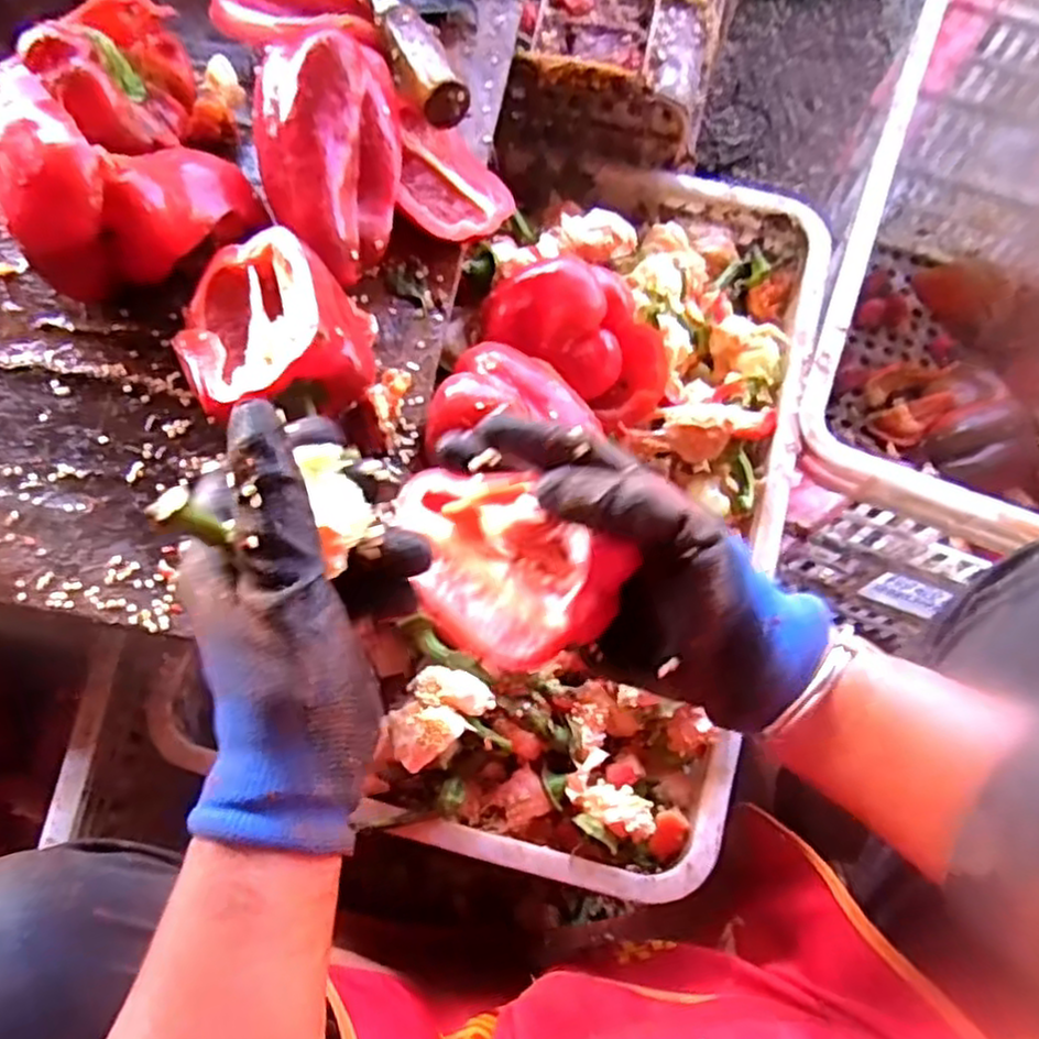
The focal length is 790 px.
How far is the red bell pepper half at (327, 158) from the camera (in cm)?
46.0
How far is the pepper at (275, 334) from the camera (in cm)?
43.3
